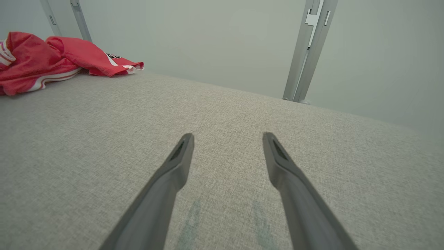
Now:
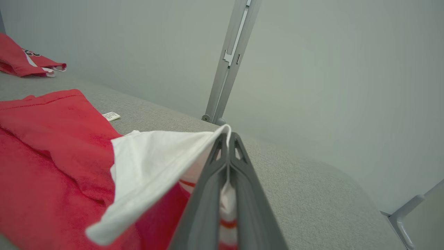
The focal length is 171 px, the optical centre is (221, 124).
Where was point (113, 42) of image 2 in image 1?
[180, 34]
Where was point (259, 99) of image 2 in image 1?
[361, 65]
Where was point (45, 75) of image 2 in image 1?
[127, 73]
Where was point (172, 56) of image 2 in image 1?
[240, 34]
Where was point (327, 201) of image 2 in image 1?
out of view
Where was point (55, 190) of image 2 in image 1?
hidden
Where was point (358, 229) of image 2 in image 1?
out of view
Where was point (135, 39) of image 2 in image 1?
[200, 24]
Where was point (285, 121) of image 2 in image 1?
[403, 91]
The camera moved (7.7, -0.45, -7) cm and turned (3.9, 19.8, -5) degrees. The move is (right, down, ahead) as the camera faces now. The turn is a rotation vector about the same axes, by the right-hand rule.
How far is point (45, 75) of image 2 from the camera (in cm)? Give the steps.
In image 1: (127, 73)
Lens distortion: too large to triangulate
Depth: about 36.8 cm
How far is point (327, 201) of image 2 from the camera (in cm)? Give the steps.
In image 1: out of view, so can't triangulate
Depth: about 30.6 cm
